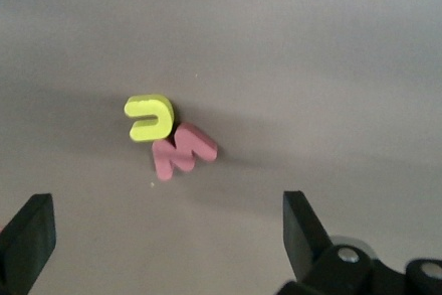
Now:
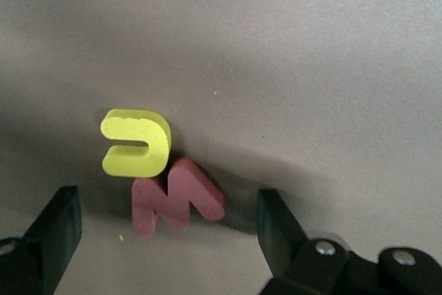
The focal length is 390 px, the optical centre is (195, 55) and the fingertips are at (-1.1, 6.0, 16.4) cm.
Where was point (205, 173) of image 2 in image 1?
[200, 130]
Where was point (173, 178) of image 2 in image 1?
[178, 136]
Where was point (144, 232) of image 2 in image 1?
[165, 175]
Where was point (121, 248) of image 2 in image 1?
[152, 187]
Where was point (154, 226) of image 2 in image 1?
[171, 170]
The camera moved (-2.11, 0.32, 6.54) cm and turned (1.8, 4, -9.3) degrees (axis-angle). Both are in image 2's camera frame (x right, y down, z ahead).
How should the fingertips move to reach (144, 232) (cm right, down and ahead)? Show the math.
Match in image 1: (165, 175)
Lens distortion: small
With the camera's turn undone = (165, 175) rotated by (-1.8, -4, 9.3) degrees = (117, 181)
Parallax in y = 181 - 232 = -51 px
Pixels from centre = 181 - 55 = 126 px
Depth = (focal length · move down - pixels from centre · move ahead) / parallax = (390 · 0.32 - 126 · 6.54) / (-51) = (124.8 - 824.04) / (-51) = -699.24 / (-51) = 13.7 cm
Right of the camera = (x - centre x) · depth / focal length = (144 - 195) · 13.7 / 390 = -1.8 cm
Down from the camera = (y - centre y) · depth / focal length = (232 - 55) · 13.7 / 390 = 6.2 cm
From the fingertips = (right, down, depth) - fingertips = (-1.8, 6.2, 13.7) - (-1.1, 6.0, 16.4) = (-0.7, 0.2, -2.7) cm
Is that point where the fingertips would close? maybe
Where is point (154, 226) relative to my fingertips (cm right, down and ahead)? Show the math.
Match in image 1: (171, 170)
Lens distortion: small
With the camera's turn undone = (171, 170) rotated by (-1.8, -4, 9.3) degrees = (124, 177)
Parallax in y = 177 - 226 = -49 px
Pixels from centre = 177 - 55 = 122 px
Depth = (focal length · move down - pixels from centre · move ahead) / parallax = (390 · 0.32 - 122 · 6.54) / (-49) = (124.8 - 797.88) / (-49) = -673.08 / (-49) = 13.7 cm
Right of the camera = (x - centre x) · depth / focal length = (154 - 195) · 13.7 / 390 = -1.4 cm
Down from the camera = (y - centre y) · depth / focal length = (226 - 55) · 13.7 / 390 = 6.0 cm
From the fingertips = (right, down, depth) - fingertips = (-1.4, 6.0, 13.7) - (-1.1, 6.0, 16.4) = (-0.3, 0.0, -2.7) cm
Is that point where the fingertips would close? maybe
